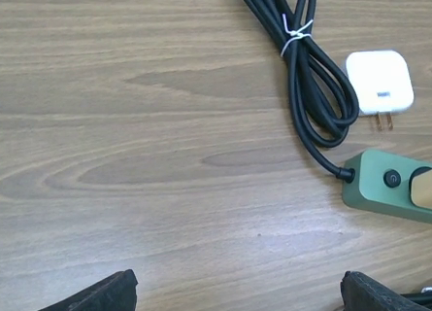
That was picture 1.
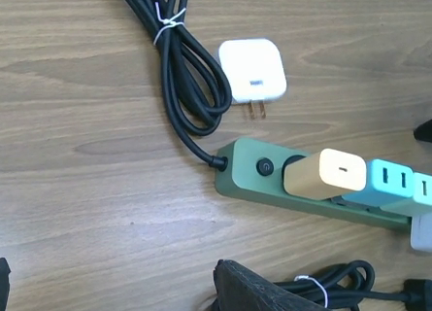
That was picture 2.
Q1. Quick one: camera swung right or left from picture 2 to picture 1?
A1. left

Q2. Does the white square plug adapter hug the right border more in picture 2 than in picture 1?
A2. no

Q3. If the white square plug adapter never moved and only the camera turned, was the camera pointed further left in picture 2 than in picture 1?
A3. no

